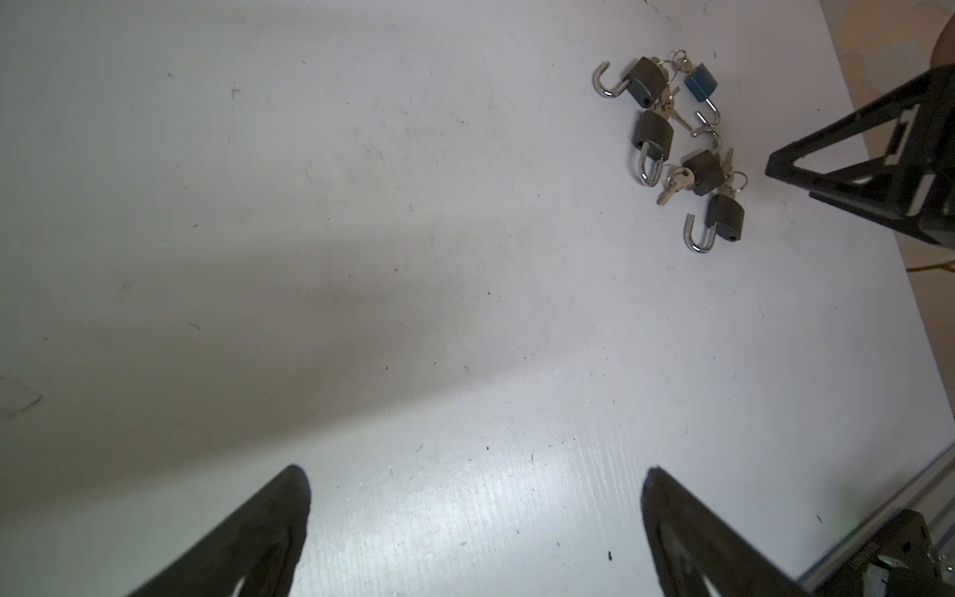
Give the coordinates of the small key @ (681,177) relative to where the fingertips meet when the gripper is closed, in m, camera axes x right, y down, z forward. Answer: (0.173, -0.146, 0.185)
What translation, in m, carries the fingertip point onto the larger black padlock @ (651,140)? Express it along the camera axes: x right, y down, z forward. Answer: (0.143, -0.171, 0.175)
